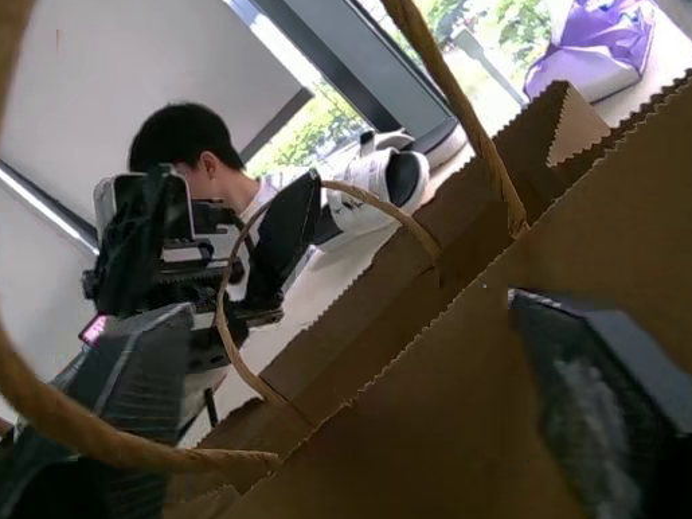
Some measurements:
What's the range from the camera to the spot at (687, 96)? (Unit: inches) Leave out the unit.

3.8

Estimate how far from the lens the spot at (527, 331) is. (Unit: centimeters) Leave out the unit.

9.4

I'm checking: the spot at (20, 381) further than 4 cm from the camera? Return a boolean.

true

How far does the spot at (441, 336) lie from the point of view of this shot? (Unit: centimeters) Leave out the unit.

11.7

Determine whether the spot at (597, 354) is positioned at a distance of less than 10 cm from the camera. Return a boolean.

true

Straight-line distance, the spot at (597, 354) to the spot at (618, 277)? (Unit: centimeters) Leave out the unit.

3.0

